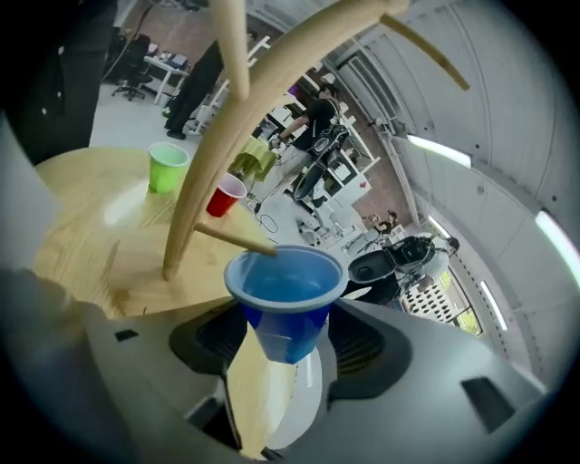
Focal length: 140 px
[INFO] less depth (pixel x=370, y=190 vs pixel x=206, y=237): pixel x=206, y=237
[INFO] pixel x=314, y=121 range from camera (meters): 1.07
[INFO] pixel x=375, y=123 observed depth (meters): 2.08
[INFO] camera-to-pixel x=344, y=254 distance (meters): 3.54
